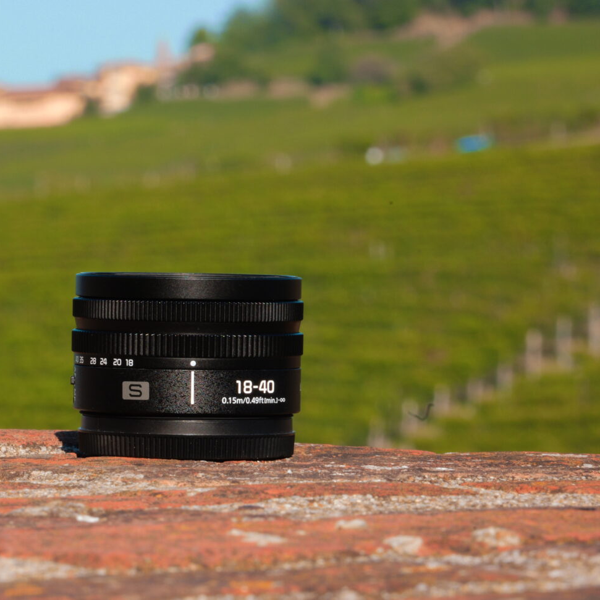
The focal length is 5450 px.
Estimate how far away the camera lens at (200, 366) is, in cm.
160.5
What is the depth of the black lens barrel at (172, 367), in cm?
160.5
